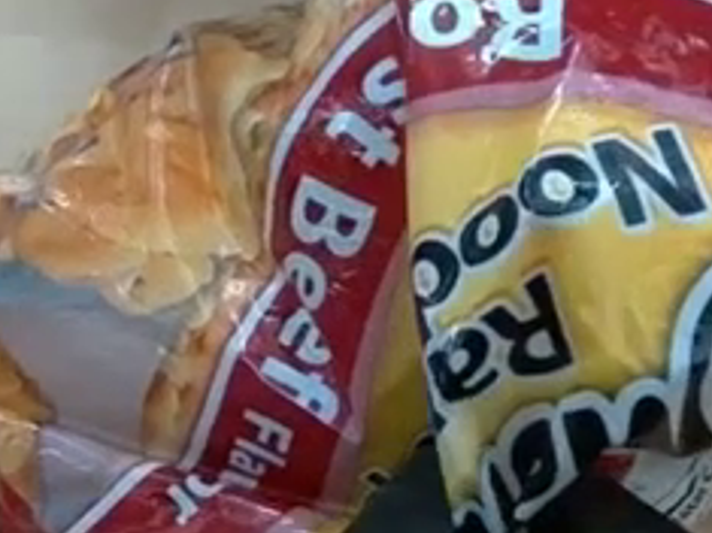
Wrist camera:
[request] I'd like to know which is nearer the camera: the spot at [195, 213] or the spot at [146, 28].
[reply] the spot at [195, 213]
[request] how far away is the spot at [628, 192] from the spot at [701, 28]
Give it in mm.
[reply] approximately 20 millimeters
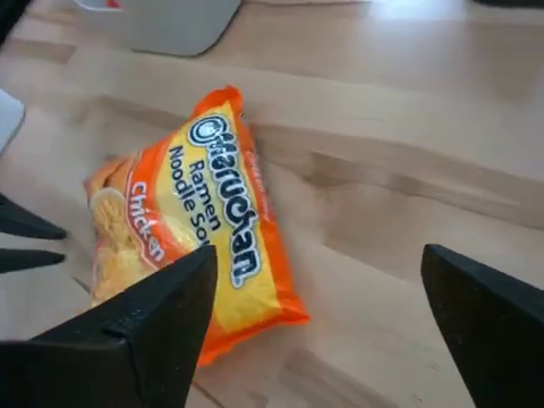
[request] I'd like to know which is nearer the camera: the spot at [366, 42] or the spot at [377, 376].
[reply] the spot at [377, 376]
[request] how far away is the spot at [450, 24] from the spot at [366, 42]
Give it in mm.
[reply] approximately 45 millimeters
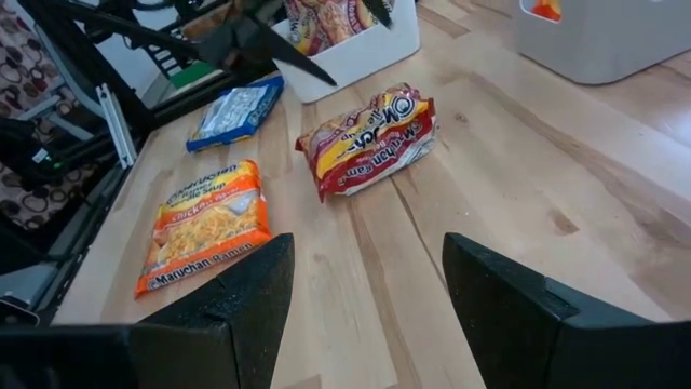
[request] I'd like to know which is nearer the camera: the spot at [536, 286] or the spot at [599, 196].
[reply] the spot at [536, 286]
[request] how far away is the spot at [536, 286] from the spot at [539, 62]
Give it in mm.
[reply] approximately 332 millimeters
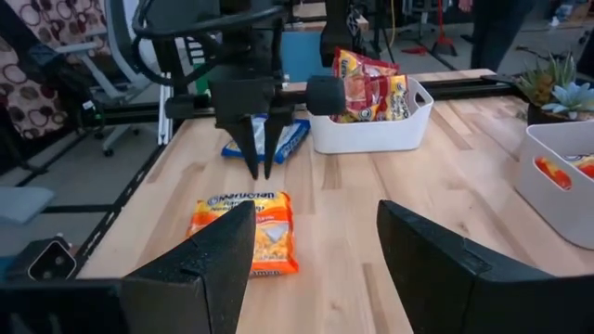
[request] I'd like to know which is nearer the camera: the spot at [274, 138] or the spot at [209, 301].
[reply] the spot at [209, 301]
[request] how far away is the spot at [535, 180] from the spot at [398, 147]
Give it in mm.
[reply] approximately 184 millimeters
